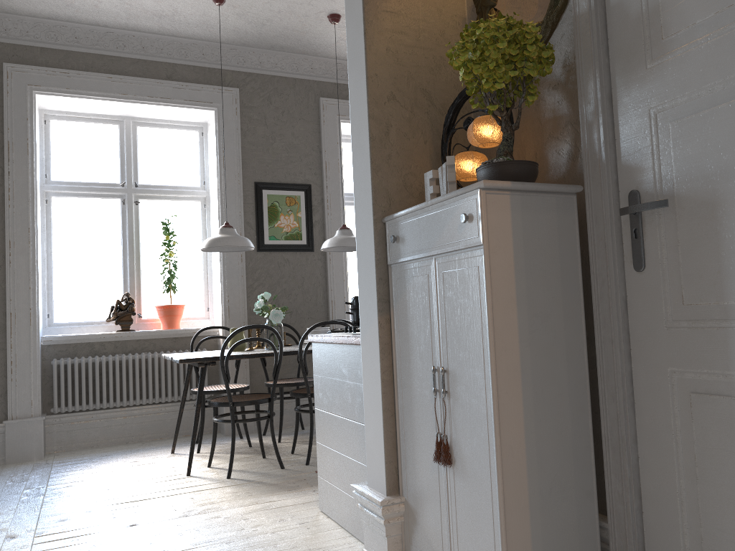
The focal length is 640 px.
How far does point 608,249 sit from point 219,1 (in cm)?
385

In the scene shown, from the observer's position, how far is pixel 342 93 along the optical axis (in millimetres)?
6019

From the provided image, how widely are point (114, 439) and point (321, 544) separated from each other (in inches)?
125

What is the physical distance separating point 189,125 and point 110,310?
179cm

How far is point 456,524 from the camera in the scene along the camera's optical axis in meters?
1.92

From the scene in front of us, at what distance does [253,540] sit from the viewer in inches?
107

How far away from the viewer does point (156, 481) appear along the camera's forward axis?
3.83 m

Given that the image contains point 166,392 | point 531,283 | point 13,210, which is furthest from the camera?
point 166,392

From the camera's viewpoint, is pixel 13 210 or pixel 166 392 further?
pixel 166 392

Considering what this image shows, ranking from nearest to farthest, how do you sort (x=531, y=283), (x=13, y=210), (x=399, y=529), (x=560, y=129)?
(x=531, y=283) < (x=560, y=129) < (x=399, y=529) < (x=13, y=210)

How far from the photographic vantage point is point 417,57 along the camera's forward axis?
96.9 inches

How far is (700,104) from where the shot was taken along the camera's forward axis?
1594mm

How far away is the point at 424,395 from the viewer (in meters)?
2.09

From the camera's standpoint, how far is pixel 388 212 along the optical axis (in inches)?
92.7

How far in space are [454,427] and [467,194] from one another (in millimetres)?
704

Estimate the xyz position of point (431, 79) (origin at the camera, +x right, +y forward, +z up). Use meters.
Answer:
(0.14, 2.48, 0.77)

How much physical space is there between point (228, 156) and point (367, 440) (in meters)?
3.73

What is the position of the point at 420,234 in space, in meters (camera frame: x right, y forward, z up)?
(0.08, 2.09, 0.13)

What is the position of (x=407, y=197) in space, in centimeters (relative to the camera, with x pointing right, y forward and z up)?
(5, 239, 29)

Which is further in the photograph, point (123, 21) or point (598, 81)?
point (123, 21)

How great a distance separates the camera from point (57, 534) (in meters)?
2.94

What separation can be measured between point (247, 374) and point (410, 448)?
347 cm

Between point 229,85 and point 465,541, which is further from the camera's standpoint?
point 229,85
